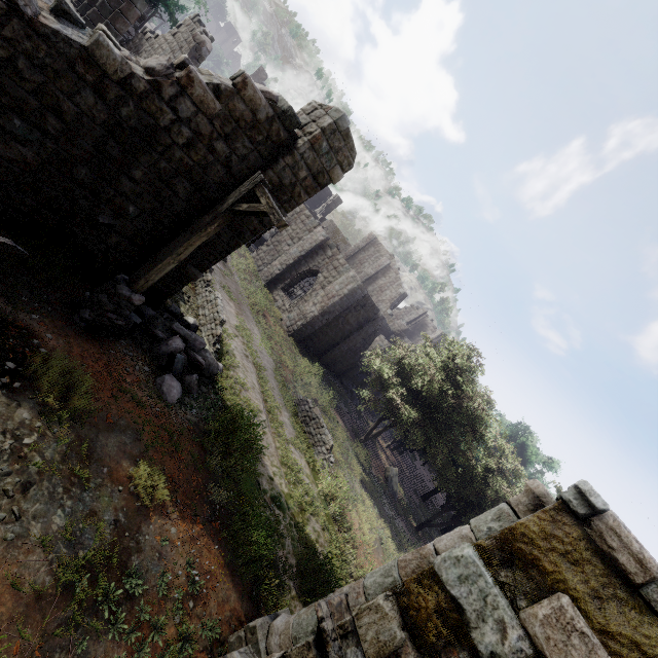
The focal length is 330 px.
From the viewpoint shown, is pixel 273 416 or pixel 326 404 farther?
pixel 326 404

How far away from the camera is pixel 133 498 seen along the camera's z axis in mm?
5414

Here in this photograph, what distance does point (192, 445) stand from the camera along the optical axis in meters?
7.45

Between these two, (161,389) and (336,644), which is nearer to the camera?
(336,644)

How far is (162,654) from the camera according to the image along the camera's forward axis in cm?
451

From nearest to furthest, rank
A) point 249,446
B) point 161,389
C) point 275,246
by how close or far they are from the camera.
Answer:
point 161,389 → point 249,446 → point 275,246

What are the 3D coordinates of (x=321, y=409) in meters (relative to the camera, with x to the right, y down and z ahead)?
(-0.42, 4.37, 17.83)

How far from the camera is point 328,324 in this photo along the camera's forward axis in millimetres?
22641

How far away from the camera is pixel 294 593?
7.48 meters

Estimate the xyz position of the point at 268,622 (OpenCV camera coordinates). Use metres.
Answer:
(-1.01, 4.93, 5.53)

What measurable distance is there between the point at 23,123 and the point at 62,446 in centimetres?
552

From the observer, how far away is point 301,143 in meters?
7.69

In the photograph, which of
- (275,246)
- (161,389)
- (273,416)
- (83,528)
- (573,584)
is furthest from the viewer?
(275,246)

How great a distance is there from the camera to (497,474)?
68.1 ft

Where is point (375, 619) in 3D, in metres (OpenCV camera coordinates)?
(0.60, 3.75, 4.25)

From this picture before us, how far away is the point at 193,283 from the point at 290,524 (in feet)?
31.8

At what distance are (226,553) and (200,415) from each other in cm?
322

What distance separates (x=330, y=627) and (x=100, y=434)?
15.2ft

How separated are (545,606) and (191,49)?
20.9 m

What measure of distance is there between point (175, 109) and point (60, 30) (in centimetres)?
180

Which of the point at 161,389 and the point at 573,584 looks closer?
the point at 573,584

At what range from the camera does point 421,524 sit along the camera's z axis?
22188mm

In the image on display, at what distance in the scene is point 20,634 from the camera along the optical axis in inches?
134
